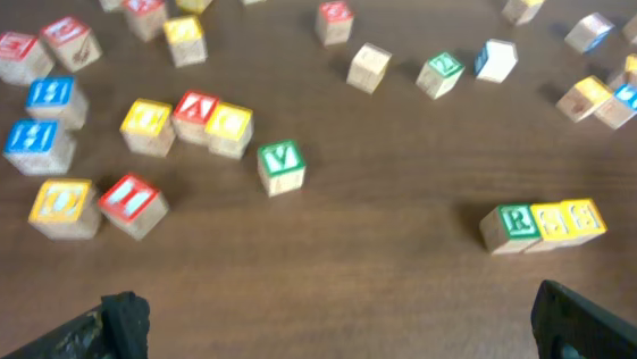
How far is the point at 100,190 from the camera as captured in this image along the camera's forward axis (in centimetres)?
29.8

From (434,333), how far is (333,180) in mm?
147

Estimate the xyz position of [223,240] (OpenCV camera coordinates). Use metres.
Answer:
(-0.074, 0.047, 0.288)

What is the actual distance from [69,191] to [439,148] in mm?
313

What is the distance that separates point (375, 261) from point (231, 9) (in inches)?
13.10

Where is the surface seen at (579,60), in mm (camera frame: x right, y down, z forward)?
(336, -153, 460)

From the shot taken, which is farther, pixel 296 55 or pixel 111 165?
pixel 296 55

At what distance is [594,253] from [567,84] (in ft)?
0.726

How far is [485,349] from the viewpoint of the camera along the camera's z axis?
0.267 m

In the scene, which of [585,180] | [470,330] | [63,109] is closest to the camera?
[470,330]

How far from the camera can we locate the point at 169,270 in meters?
0.272

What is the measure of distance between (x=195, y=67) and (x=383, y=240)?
0.253m

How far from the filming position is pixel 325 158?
338mm

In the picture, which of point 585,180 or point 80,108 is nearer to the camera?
point 80,108

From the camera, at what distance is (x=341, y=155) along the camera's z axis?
0.343 meters

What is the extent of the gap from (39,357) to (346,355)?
22.3 centimetres

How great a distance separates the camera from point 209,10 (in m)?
0.427

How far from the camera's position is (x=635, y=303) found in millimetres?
299

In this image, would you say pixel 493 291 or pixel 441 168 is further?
pixel 441 168

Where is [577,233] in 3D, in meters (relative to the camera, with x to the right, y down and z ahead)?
(0.212, 0.044, 0.293)

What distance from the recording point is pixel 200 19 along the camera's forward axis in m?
0.417

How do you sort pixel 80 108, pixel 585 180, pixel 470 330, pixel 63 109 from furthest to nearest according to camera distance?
pixel 585 180
pixel 80 108
pixel 63 109
pixel 470 330

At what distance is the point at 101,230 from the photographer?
0.923ft
